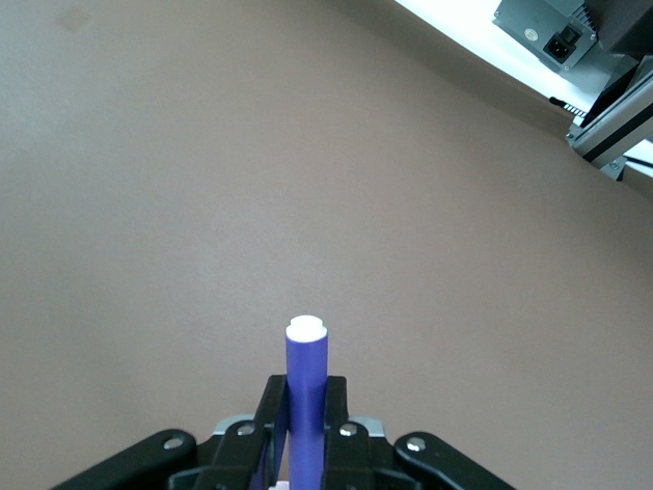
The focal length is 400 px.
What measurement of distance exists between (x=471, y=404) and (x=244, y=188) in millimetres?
274

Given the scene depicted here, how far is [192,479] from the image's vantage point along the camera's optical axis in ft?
0.341

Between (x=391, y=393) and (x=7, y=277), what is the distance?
326 millimetres

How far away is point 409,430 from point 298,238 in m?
0.185

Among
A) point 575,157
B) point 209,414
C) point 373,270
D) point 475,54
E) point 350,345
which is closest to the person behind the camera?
point 209,414

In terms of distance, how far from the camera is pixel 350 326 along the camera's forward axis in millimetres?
341

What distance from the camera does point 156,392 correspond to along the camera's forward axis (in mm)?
308

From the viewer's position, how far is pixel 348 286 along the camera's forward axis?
0.353 m

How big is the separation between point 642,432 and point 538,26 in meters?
0.429

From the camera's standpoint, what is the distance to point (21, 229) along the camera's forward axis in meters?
0.340

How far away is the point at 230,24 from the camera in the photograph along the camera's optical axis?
1.446 ft

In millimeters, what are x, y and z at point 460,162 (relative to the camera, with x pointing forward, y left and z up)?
(410, -137, 84)

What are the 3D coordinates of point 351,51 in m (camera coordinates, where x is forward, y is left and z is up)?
(0.446, -0.028, 0.214)

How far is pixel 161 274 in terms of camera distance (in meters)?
0.340

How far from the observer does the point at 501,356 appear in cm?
34.5

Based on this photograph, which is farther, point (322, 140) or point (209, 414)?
point (322, 140)

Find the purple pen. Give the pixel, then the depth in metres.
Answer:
[305,374], 0.143 metres

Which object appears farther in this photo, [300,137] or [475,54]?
[475,54]
